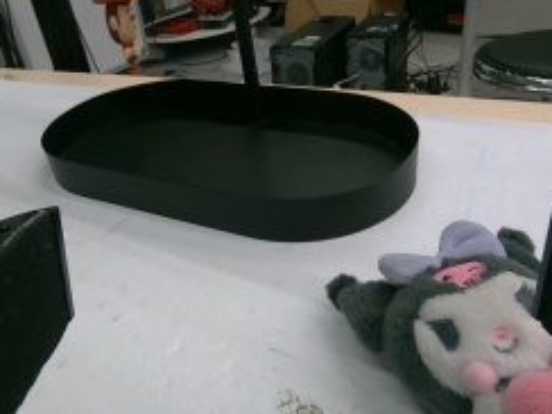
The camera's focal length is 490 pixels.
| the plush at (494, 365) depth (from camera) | 6.0 inches |
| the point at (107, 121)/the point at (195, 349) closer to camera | the point at (195, 349) |
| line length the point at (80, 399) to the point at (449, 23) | 117.7 inches |
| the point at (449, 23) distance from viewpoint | 109.6 inches |
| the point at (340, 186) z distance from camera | 12.8 inches |
